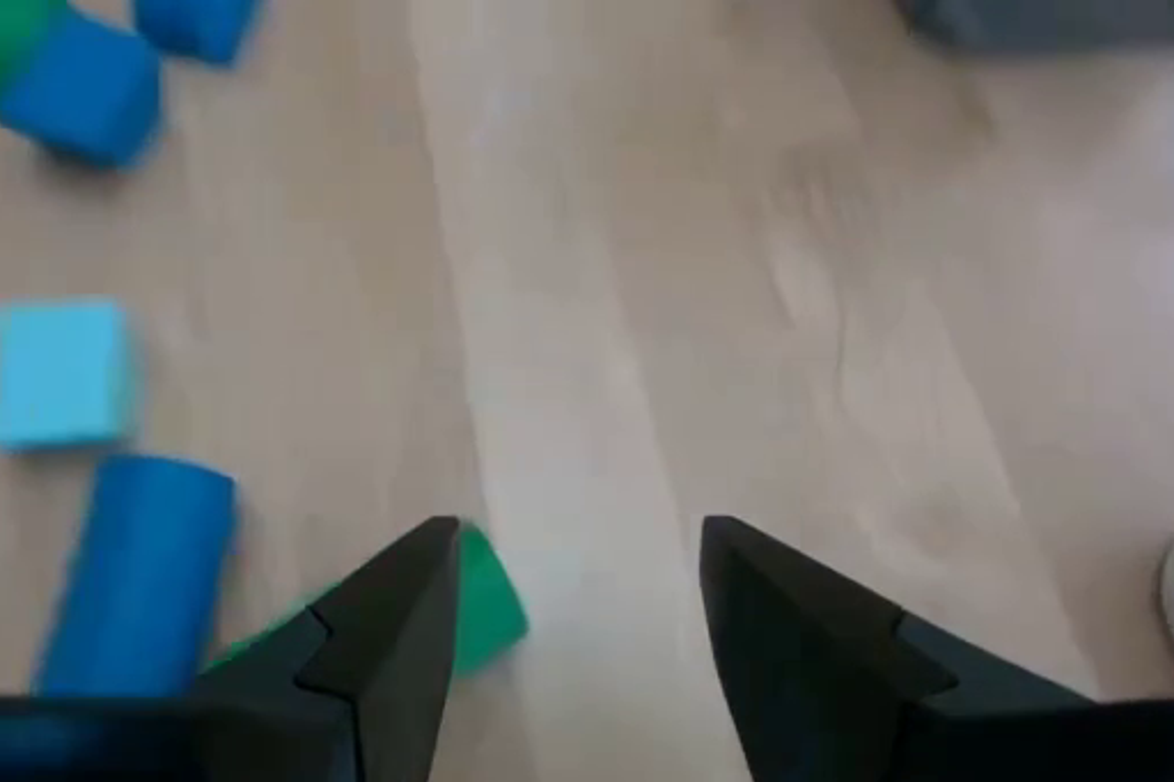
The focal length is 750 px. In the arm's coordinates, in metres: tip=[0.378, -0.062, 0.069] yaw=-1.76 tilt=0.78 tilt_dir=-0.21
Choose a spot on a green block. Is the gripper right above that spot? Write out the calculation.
Green block: pixel (489, 606)
Spot straight below the gripper: (549, 621)
Error right in the picture ≈ -0.014 m
Error up in the picture ≈ -0.002 m
Picture right, in the arm's axes = (cos(yaw), sin(yaw)) = (cos(-1.76), sin(-1.76)) = (-0.188, -0.982)
Picture up, in the arm's axes = (-sin(yaw), cos(yaw)) = (0.982, -0.188)
Move = error right × picture right + error up × picture up = -0.014 × (-0.188, -0.982) + (-0.002) × (0.982, -0.188) = (0.001, 0.014) m
Target = tip + move = (0.378, -0.062) + (0.001, 0.014) = (0.379, -0.048) m
Distance to move = √(0.001² + 0.014²) = 0.014 m
Lined up (within 0.02 m)? 0.014 < 0.02, so yes
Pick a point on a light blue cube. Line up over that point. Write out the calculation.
Light blue cube: pixel (56, 372)
Spot straight below the gripper: (549, 621)
Error right in the picture ≈ -0.118 m
Error up in the picture ≈ 0.052 m
Picture right, in the arm's axes = (cos(yaw), sin(yaw)) = (cos(-1.76), sin(-1.76)) = (-0.188, -0.982)
Picture up, in the arm's axes = (-sin(yaw), cos(yaw)) = (0.982, -0.188)
Move = error right × picture right + error up × picture up = -0.118 × (-0.188, -0.982) + 0.052 × (0.982, -0.188) = (0.073, 0.106) m
Target = tip + move = (0.378, -0.062) + (0.073, 0.106) = (0.451, 0.044) m
Distance to move = √(0.073² + 0.106²) = 0.129 m
Lined up before moving (within 0.02 m)? 0.129 ≥ 0.02, so no
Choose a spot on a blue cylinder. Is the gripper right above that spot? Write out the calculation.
Blue cylinder: pixel (136, 583)
Spot straight below the gripper: (549, 621)
Error right in the picture ≈ -0.086 m
Error up in the picture ≈ 0.002 m
Picture right, in the arm's axes = (cos(yaw), sin(yaw)) = (cos(-1.76), sin(-1.76)) = (-0.188, -0.982)
Picture up, in the arm's axes = (-sin(yaw), cos(yaw)) = (0.982, -0.188)
Move = error right × picture right + error up × picture up = -0.086 × (-0.188, -0.982) + 0.002 × (0.982, -0.188) = (0.018, 0.084) m
Target = tip + move = (0.378, -0.062) + (0.018, 0.084) = (0.396, 0.022) m
Distance to move = √(0.018² + 0.084²) = 0.086 m
Lined up (within 0.02 m)? 0.086 ≥ 0.02, so no
